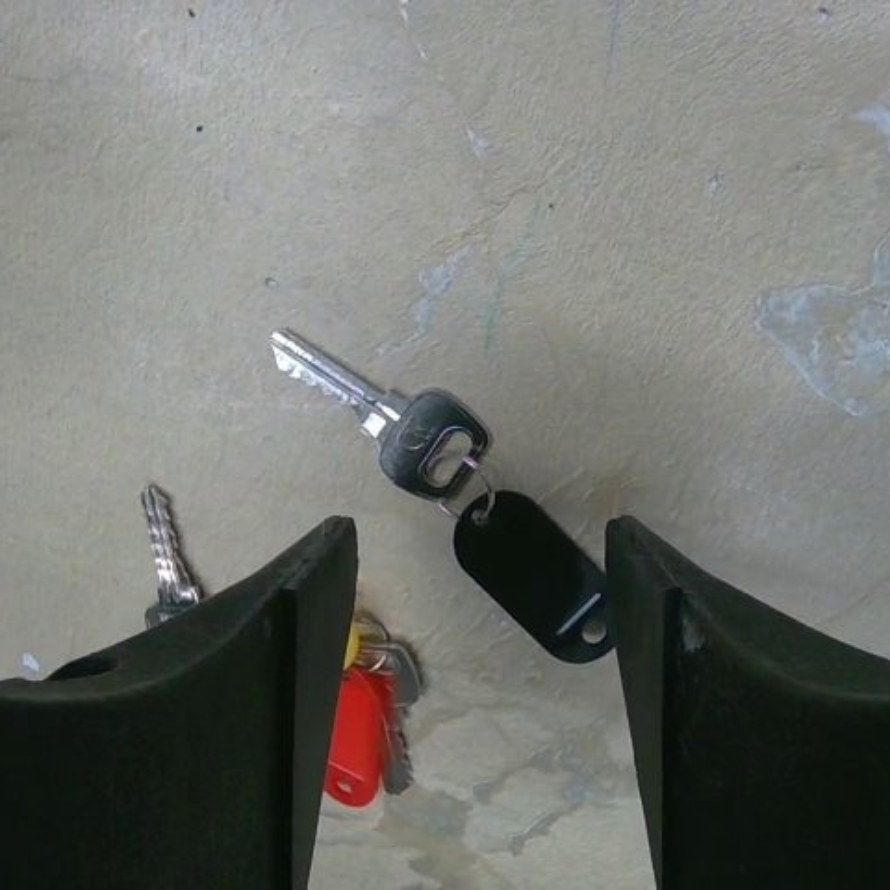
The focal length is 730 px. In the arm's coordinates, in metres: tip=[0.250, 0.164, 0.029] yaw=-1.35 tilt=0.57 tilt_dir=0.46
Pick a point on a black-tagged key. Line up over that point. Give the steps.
Black-tagged key: at (432, 445)
Spot straight below the gripper: (491, 499)
Offset right in the picture ≈ -0.014 m
Offset up in the picture ≈ 0.012 m
Picture right, in the arm's axes = (cos(yaw), sin(yaw)) = (cos(-1.35), sin(-1.35)) = (0.219, -0.976)
Picture up, in the arm's axes = (-sin(yaw), cos(yaw)) = (0.976, 0.219)
Move = offset right · picture right + offset up · picture up = -0.014 · (0.219, -0.976) + 0.012 · (0.976, 0.219) = (0.009, 0.016) m
Goal = tip + move = (0.250, 0.164) + (0.009, 0.016) = (0.259, 0.180) m
Length of the move = √(0.009² + 0.016²) = 0.018 m
Already lined up (within 0.02 m)? 0.018 < 0.02, so yes
